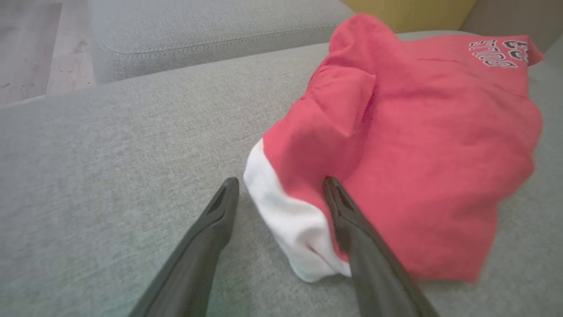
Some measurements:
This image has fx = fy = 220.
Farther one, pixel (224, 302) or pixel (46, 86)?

Pixel (46, 86).

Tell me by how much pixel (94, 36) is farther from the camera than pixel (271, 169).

252 millimeters.

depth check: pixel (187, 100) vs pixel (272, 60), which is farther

Pixel (272, 60).

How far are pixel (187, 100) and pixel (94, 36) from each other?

341 millimeters.

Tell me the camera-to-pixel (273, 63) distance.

212 millimeters.

